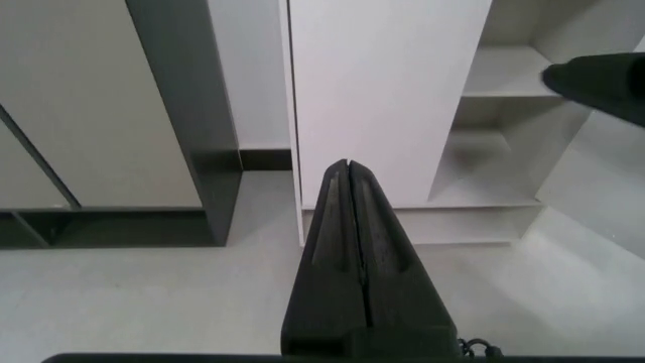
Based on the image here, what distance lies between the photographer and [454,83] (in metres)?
0.44

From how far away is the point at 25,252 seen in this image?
688 millimetres

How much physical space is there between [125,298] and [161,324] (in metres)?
0.10

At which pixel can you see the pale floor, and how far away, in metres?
(151, 292), 0.627 metres

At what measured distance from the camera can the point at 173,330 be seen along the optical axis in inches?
22.70

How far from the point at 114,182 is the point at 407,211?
0.56 metres

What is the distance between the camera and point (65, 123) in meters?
0.48

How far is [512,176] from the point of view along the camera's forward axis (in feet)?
2.13

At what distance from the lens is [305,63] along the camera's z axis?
41.7 cm

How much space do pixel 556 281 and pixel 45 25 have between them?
2.970 feet

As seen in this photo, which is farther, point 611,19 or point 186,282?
point 186,282

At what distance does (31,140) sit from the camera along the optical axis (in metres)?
0.50

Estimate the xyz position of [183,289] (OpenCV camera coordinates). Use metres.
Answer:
(-0.264, 0.199, 0.630)

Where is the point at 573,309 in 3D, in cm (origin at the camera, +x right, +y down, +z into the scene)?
(46.4, 22.7, 60.4)

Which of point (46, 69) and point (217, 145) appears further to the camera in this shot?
point (217, 145)

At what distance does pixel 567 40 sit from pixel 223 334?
76.8 centimetres

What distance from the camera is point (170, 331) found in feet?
1.89

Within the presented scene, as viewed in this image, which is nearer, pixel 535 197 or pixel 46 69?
pixel 46 69
